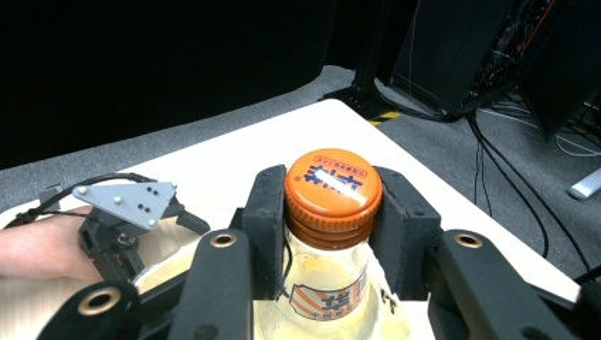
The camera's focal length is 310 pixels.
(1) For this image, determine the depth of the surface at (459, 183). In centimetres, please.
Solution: approximately 137cm
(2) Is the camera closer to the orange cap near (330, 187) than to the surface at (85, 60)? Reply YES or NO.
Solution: YES
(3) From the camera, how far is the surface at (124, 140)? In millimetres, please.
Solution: approximately 1286mm
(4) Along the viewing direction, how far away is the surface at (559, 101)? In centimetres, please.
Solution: approximately 146cm
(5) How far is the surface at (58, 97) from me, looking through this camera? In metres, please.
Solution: approximately 1.00m
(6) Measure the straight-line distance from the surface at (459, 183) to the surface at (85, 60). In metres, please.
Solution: approximately 1.51m
